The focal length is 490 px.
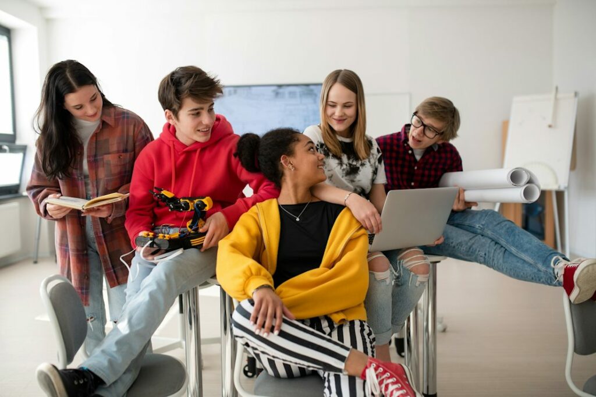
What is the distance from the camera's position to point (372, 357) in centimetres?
142

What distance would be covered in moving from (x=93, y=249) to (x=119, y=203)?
0.31 m

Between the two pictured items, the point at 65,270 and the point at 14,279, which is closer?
the point at 65,270

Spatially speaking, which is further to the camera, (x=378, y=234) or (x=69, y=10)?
(x=69, y=10)

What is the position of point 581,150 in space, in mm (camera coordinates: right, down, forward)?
(2782, -471, 4766)

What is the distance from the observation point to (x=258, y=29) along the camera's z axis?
533cm

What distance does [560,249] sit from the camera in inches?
189

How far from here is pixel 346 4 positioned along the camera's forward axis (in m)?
5.21

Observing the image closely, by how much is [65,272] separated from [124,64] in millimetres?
3965

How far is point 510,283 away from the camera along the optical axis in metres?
3.95

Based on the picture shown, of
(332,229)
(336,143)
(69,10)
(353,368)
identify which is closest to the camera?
(353,368)

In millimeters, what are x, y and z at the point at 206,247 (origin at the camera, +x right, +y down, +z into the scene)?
(-315, 169, 1671)

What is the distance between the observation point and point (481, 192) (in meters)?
2.03

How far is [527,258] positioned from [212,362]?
5.37 ft

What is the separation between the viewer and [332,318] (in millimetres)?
1485

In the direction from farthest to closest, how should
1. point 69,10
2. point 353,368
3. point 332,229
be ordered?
point 69,10
point 332,229
point 353,368

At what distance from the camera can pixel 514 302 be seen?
343cm

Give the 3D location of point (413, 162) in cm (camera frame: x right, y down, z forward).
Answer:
(55, -17, 232)

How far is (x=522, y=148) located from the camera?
15.9 feet

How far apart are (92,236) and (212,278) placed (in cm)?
63

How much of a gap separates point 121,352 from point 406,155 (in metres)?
1.53

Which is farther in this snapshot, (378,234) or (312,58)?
(312,58)

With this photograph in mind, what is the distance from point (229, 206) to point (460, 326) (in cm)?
185
